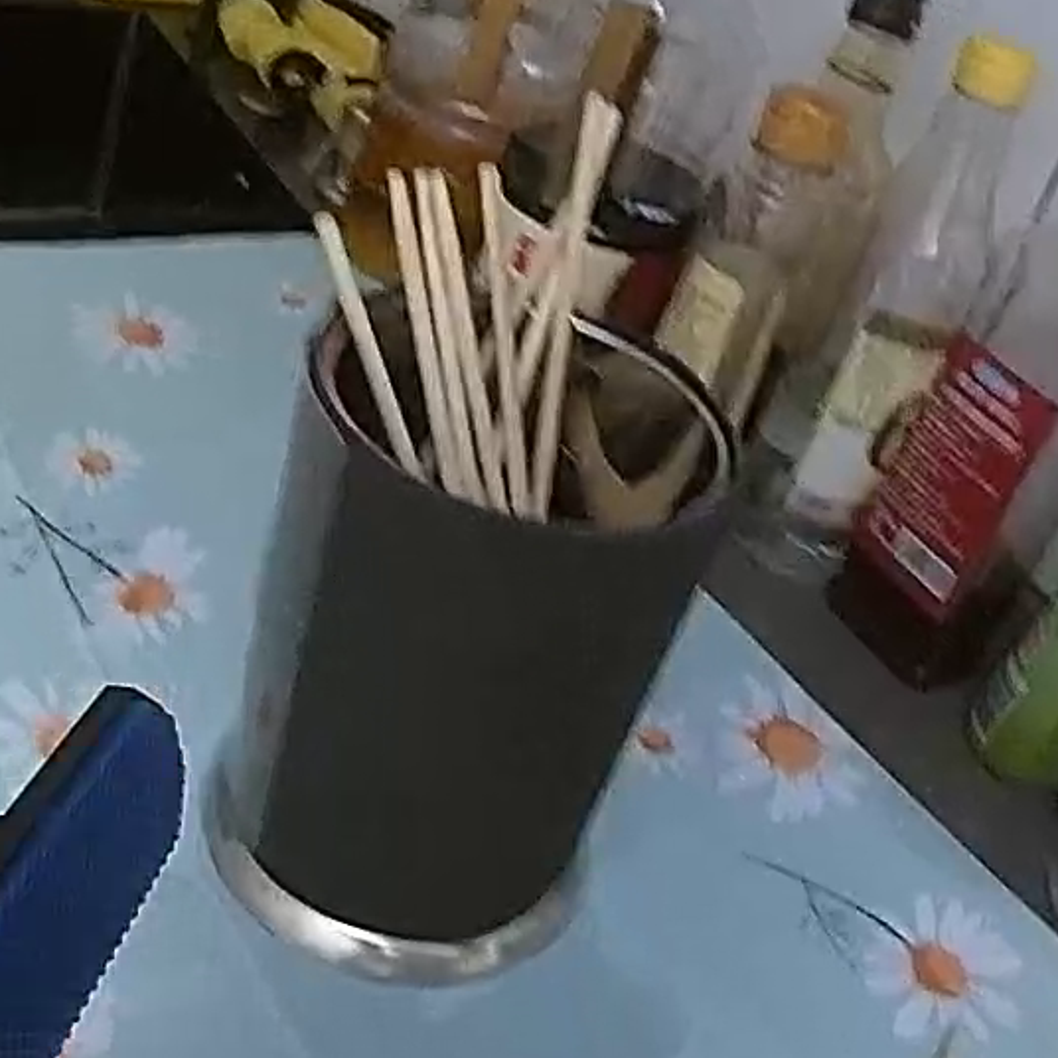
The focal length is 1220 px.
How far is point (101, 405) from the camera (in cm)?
46.7
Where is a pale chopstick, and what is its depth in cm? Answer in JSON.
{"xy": [376, 360], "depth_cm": 28.7}
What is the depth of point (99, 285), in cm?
53.9
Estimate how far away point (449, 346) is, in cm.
30.1
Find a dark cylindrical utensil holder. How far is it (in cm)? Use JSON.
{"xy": [453, 662], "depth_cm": 24.8}
